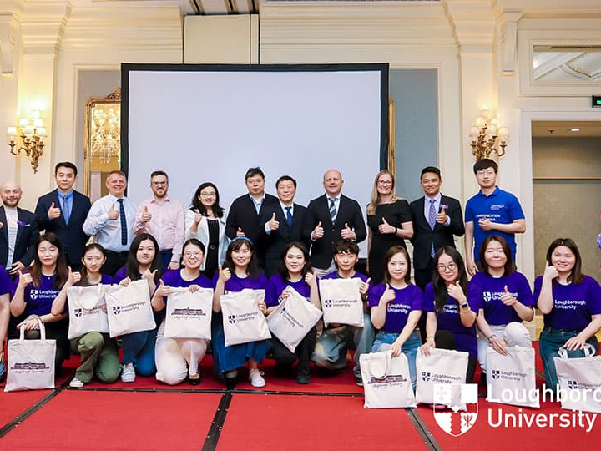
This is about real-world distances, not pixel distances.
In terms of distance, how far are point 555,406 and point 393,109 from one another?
3.30m

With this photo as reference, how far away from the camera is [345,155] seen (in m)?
4.88

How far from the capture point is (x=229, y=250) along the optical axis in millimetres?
3254

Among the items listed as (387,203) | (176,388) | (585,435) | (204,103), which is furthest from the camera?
(204,103)

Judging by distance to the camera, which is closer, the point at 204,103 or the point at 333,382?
the point at 333,382

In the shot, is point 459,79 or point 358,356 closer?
point 358,356

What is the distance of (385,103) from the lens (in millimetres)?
4857

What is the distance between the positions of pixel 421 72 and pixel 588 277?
293 cm

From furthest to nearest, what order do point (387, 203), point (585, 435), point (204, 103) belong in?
point (204, 103)
point (387, 203)
point (585, 435)

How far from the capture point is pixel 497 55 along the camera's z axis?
16.8ft

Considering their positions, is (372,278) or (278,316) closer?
(278,316)

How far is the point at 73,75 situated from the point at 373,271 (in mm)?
3758

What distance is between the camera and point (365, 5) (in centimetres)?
516

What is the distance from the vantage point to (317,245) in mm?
3847

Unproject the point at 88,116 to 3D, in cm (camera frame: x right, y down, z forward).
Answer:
(-226, -116, 502)

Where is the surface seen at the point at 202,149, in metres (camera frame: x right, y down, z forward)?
(-0.99, -0.76, 4.82)

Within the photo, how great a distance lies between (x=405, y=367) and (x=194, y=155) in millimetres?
3030

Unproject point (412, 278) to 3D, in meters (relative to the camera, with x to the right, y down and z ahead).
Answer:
(1.11, 0.53, 4.91)

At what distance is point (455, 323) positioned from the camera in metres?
3.11

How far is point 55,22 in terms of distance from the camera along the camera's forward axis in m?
4.86

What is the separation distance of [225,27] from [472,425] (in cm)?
437

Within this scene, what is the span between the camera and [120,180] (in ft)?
12.8

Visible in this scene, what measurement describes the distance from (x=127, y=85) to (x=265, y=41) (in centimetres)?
153
